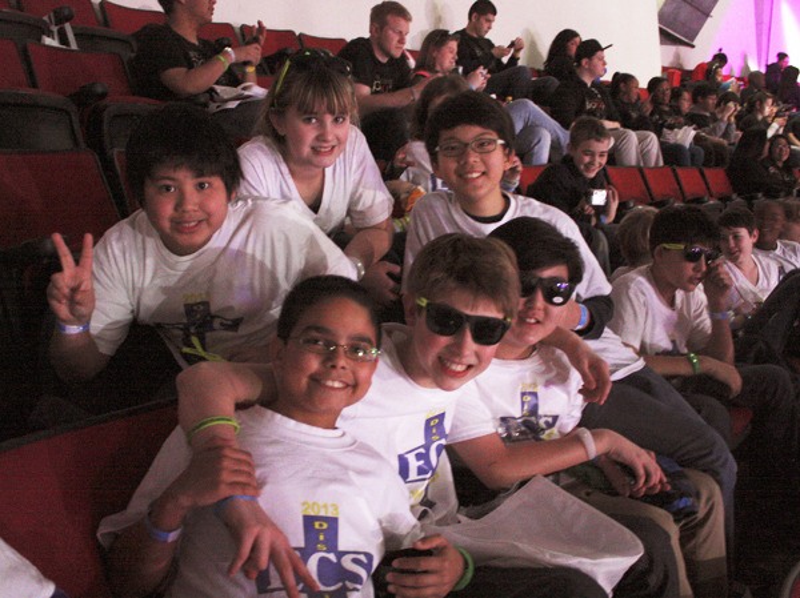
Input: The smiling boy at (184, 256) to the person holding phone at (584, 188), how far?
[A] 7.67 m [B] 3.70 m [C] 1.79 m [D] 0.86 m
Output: C
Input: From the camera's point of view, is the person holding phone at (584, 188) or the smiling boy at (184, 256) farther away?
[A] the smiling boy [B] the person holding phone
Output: B
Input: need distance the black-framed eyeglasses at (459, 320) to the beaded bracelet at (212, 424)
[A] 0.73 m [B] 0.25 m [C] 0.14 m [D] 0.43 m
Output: D
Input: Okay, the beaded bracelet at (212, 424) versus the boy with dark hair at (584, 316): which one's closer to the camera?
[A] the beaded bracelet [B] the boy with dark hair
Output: A
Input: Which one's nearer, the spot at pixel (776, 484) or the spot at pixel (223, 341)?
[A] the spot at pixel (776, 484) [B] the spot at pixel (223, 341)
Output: B
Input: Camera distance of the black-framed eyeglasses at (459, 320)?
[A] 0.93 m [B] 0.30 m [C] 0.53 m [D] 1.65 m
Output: D
